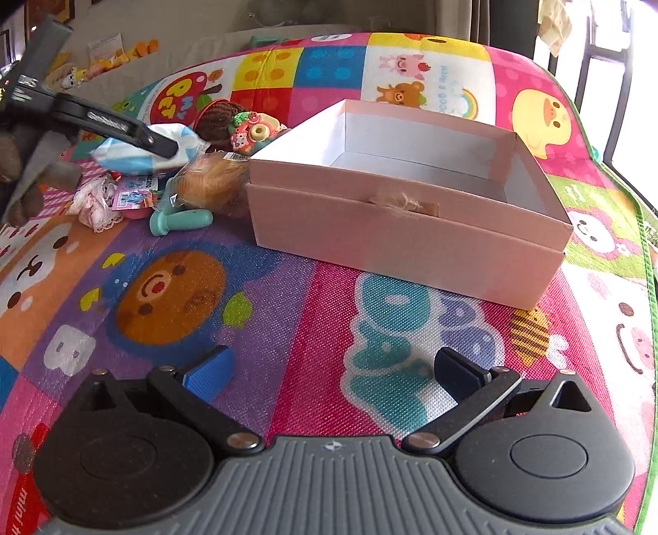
Is the separation between the colourful play mat at pixel (288, 329) and the camera under 20 centimetres? Answer yes or no.
=> yes
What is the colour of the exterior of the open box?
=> Pale pink
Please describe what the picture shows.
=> The picture shows a robotic gripper in front of a brightly patterned mat with cartoon animals, on which rest an open box and a cluster of small items, while part of another robotic arm is visible at the left.
Quick one: depth of the point at pixel (97, 204)?
=> 22.3 centimetres
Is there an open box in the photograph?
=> Yes, there is.
Please tell me the depth of the wrapped bun at pixel (214, 185) as seen from the camera.
=> 22.8 centimetres
What is the direct line distance between the surface at (381, 233) and the surface at (264, 64)?
=> 40.0 centimetres
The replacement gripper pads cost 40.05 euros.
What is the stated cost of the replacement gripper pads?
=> The replacement gripper pads cost 40.05 euros.
